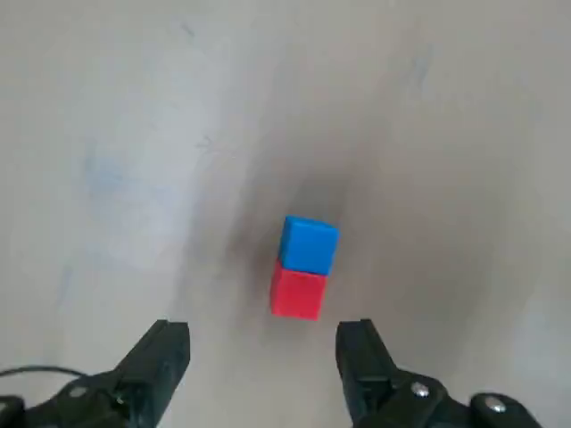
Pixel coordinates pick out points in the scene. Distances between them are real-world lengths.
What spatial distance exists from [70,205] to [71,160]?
0.110 feet

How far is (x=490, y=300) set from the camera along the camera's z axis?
318 mm

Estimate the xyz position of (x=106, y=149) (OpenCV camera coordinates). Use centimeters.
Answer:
(-13.3, -5.0, 25.1)

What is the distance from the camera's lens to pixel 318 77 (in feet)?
0.88

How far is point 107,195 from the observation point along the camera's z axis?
0.839ft

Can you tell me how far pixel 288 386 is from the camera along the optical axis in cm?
29.9

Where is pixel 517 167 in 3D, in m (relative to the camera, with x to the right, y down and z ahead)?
(0.204, -0.045, 0.304)

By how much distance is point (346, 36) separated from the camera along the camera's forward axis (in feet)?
0.87

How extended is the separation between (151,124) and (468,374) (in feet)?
1.17

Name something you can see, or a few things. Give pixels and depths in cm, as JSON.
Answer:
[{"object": "red magnetic block", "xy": [296, 292], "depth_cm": 24.8}, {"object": "blue magnetic block", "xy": [310, 245], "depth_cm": 24.9}]

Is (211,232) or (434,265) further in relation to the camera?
(434,265)

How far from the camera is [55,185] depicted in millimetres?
249

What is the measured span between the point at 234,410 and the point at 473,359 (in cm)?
22.6

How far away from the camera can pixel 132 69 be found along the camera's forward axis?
0.810 ft

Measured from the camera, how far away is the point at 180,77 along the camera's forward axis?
252mm

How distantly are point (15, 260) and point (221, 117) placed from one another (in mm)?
186

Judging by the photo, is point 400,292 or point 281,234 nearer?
point 281,234
